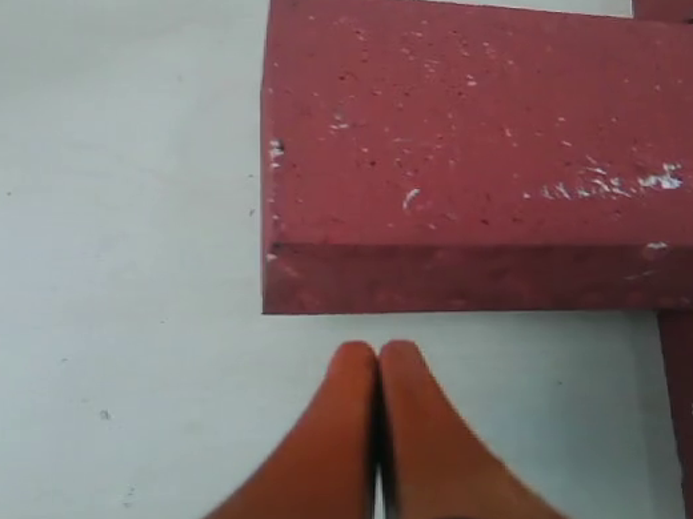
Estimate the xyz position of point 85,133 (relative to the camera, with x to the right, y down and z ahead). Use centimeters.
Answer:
(-10.8, -5.3, 27.6)

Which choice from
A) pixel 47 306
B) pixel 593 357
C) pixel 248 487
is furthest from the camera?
pixel 593 357

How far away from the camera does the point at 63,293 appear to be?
0.268 meters

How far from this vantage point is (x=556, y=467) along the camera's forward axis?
0.975ft

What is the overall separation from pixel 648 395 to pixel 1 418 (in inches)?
10.85

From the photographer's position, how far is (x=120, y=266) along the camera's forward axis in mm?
273

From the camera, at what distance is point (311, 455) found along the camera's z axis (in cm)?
8.1

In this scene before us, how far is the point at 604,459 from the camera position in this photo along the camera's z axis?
302 mm

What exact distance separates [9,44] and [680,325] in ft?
1.039

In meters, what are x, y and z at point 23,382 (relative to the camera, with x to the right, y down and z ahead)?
(-0.123, 0.047, 0.262)

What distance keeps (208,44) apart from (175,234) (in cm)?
8.6

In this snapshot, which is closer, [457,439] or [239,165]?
[457,439]

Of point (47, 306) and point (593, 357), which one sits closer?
point (47, 306)

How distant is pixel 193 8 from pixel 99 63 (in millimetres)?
47

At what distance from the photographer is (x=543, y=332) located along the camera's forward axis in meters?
0.303

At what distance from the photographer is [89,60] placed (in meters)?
0.279

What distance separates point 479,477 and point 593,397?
0.825 ft

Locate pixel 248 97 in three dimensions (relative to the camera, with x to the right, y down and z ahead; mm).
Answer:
(-44, -72, 290)

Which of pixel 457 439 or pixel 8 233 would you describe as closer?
pixel 457 439

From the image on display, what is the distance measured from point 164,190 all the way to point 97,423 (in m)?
0.096

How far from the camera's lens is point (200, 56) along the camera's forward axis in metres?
0.288

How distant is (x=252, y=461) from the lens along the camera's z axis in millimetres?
274

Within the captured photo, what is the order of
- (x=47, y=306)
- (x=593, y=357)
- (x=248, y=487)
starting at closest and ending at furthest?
(x=248, y=487) < (x=47, y=306) < (x=593, y=357)
